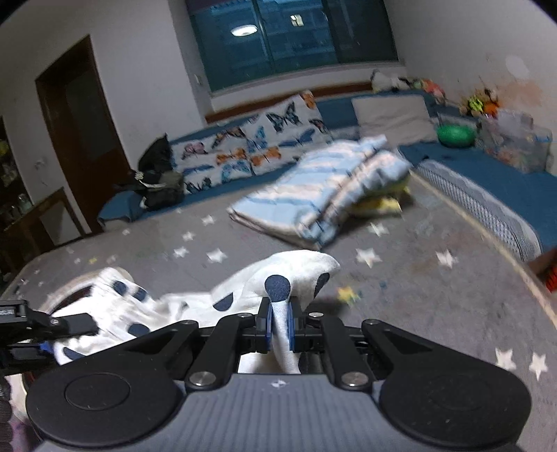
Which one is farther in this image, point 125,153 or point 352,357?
point 125,153

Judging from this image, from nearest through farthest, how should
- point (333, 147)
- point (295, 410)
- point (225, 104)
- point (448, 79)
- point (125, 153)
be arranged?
1. point (295, 410)
2. point (333, 147)
3. point (448, 79)
4. point (125, 153)
5. point (225, 104)

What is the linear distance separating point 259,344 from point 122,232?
1.853 ft

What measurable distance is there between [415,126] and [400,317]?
1.812 metres

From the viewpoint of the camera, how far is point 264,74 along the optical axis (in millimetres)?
2225

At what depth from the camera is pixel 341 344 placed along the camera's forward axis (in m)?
0.071

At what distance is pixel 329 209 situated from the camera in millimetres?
289

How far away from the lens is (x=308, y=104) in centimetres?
161.6

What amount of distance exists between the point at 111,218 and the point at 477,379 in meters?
1.652

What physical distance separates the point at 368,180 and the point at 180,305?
9.76 inches

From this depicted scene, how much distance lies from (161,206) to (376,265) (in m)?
1.502

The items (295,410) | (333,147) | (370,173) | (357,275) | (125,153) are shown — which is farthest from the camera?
(125,153)

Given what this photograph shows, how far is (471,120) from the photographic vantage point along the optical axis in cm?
118.1

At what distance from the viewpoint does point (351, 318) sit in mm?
210

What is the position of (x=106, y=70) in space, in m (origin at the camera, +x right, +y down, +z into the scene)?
(-1.464, -1.453, 1.481)

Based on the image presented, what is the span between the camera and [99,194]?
7.281 feet

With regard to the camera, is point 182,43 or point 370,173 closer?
point 370,173

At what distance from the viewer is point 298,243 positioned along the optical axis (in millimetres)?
309

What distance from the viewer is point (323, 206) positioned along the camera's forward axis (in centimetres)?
28.5

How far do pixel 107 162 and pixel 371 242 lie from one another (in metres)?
2.606

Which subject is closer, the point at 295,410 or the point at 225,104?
the point at 295,410

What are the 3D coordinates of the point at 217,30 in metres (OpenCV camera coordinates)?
(-0.611, -2.139, 1.932)

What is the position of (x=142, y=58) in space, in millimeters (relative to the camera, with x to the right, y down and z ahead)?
(-1095, -1479, 1492)
